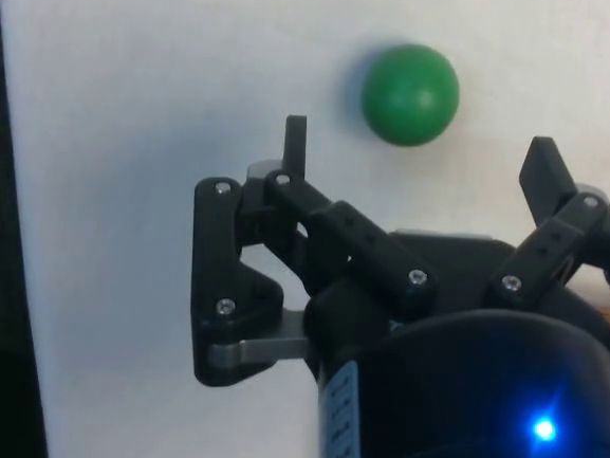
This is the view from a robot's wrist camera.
The real-world width of the green ball is close to 1.6 inches.
The green ball has a depth from the camera of 10.5 inches.
